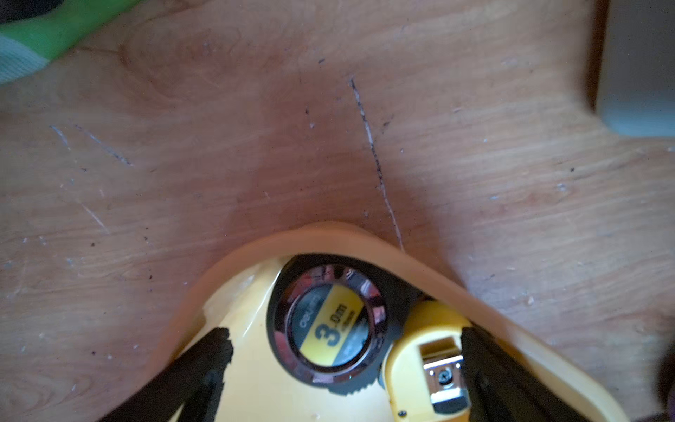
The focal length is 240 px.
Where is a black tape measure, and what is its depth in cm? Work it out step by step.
Pixel: (341, 305)
Edges: (272, 291), (388, 348)
Size in the image = √((388 − 272)² + (348 − 291)²) = 129 px
Real size ≈ 5.7 cm
Distance from the camera = focal length × real size / size in the image = 240 × 5.7 / 129 = 10.6 cm
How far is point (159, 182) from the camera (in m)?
0.131
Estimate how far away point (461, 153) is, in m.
0.127
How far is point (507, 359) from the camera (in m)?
0.075
